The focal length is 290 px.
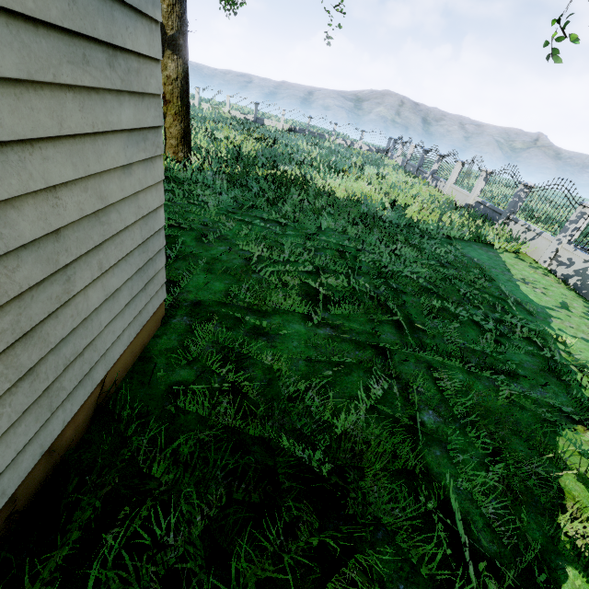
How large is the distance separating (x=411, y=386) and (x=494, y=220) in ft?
43.6

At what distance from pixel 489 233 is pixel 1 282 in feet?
48.9

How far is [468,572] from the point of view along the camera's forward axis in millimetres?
2387

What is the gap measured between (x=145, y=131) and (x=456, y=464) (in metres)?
4.50

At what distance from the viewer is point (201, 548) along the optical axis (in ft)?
7.00

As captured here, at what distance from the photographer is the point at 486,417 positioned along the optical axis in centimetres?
385

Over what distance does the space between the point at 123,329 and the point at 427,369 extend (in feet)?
13.2

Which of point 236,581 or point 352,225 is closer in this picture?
point 236,581

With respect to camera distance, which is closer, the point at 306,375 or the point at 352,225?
the point at 306,375

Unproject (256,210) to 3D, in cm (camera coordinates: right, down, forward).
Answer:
(-114, -252, 881)

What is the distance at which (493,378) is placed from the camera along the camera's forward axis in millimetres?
4559

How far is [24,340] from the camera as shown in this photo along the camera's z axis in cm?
173

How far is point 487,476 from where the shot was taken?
314 centimetres

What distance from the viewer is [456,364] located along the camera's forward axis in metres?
4.60

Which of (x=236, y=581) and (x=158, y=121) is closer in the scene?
(x=236, y=581)

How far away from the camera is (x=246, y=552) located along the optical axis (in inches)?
84.1

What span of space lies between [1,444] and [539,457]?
5050mm

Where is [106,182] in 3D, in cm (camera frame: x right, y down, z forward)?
(-138, -82, 217)

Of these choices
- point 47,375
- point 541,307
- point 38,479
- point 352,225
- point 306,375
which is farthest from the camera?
point 352,225

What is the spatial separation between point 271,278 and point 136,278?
2.84 m

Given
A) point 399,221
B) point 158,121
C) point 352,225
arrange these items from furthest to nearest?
1. point 399,221
2. point 352,225
3. point 158,121

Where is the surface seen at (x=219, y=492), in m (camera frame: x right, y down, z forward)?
(-0.59, 1.57, 2.33)

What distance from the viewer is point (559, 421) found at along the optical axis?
409cm
